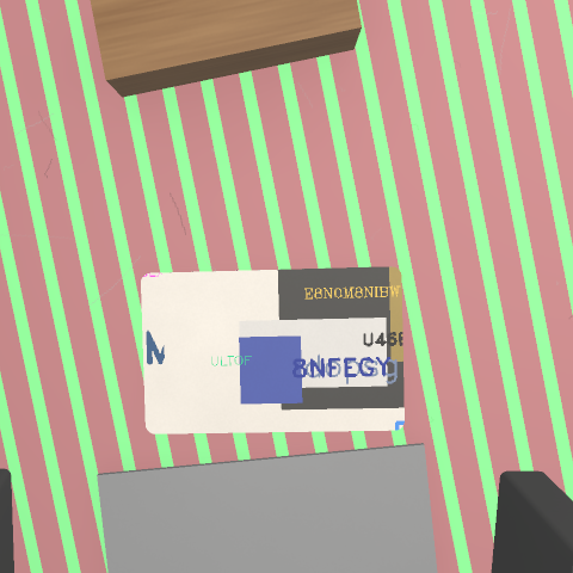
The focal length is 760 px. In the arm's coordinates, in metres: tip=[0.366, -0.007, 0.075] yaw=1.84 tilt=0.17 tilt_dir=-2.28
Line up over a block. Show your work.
Block: at (214, 37)
Spot straight below the gripper: (267, 409)
Offset right in the picture ≈ -0.017 m
Offset up in the picture ≈ 0.116 m
Picture right, in the arm's axes = (cos(yaw), sin(yaw)) = (cos(1.84), sin(1.84)) = (-0.266, 0.964)
Picture up, in the arm's axes = (-sin(yaw), cos(yaw)) = (-0.964, -0.266)
Move = offset right × picture right + offset up × picture up = -0.017 × (-0.266, 0.964) + 0.116 × (-0.964, -0.266) = (-0.107, -0.047) m
Goal = tip + move = (0.366, -0.007) + (-0.107, -0.047) = (0.259, -0.054) m
Distance to move = √((-0.107)² + (-0.047)²) = 0.117 m
Lined up before the move (within 0.02 m)? 0.117 ≥ 0.02, so no
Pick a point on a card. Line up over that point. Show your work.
Card: at (273, 350)
Spot straight below the gripper: (267, 409)
Offset right in the picture ≈ 0.001 m
Offset up in the picture ≈ 0.020 m
Picture right, in the arm's axes = (cos(yaw), sin(yaw)) = (cos(1.84), sin(1.84)) = (-0.266, 0.964)
Picture up, in the arm's axes = (-sin(yaw), cos(yaw)) = (-0.964, -0.266)
Move = offset right × picture right + offset up × picture up = 0.001 × (-0.266, 0.964) + 0.020 × (-0.964, -0.266) = (-0.020, -0.004) m
Goal = tip + move = (0.366, -0.007) + (-0.020, -0.004) = (0.346, -0.011) m
Distance to move = √((-0.020)² + (-0.004)²) = 0.02040 m
Lined up before the move (within 0.02 m)? 0.02040 ≥ 0.02, so no
